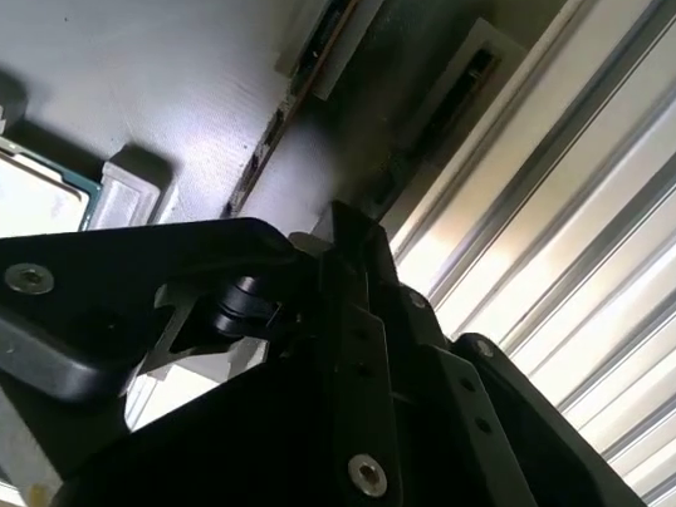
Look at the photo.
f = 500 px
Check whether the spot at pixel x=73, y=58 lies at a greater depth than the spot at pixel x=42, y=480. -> yes
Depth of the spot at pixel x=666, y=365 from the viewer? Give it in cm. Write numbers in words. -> twenty centimetres
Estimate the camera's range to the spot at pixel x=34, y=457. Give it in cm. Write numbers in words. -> six centimetres
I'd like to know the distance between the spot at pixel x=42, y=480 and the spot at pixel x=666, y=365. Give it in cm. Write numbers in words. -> twenty-two centimetres
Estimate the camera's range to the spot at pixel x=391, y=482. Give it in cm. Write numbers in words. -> six centimetres
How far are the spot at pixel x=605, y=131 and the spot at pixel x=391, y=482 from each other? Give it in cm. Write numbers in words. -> fourteen centimetres
